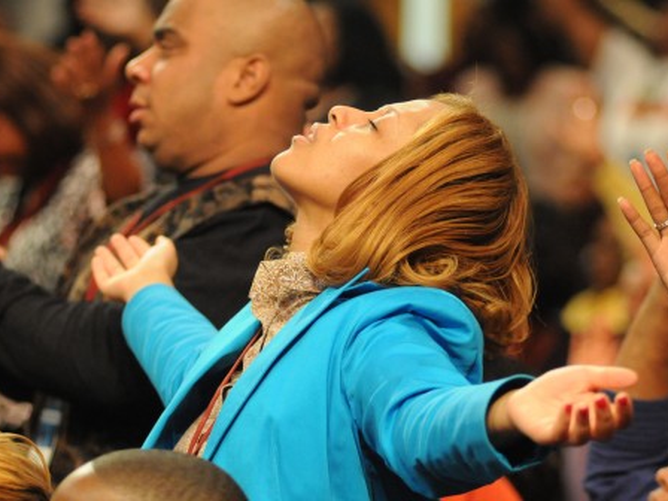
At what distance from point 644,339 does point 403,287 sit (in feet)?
4.73

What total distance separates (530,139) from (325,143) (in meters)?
8.16

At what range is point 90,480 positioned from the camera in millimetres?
3626

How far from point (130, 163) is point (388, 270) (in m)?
3.09

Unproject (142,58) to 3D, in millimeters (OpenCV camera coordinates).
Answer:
(-360, -360, 6166)

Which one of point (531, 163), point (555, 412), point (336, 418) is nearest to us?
point (555, 412)

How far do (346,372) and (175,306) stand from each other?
1.10 meters

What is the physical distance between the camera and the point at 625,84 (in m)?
11.9

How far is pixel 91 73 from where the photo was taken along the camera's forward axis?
7.18 meters

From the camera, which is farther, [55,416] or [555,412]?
[55,416]

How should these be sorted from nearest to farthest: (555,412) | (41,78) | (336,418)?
(555,412), (336,418), (41,78)

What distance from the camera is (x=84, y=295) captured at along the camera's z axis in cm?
599

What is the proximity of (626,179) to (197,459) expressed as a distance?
7.86 meters

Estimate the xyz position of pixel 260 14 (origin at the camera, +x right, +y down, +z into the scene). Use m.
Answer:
(-0.14, -0.44, 6.10)

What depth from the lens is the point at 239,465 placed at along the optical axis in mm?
4167

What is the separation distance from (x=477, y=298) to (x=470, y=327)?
22 centimetres

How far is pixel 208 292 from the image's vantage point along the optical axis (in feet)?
18.4

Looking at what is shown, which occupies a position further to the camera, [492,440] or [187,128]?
[187,128]

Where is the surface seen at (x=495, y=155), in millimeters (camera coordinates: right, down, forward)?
(218, -128, 4419)

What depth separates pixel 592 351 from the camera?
8.40m

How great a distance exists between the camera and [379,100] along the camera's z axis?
40.0 ft

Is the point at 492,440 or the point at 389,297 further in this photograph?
the point at 389,297

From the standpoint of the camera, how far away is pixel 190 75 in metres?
6.00
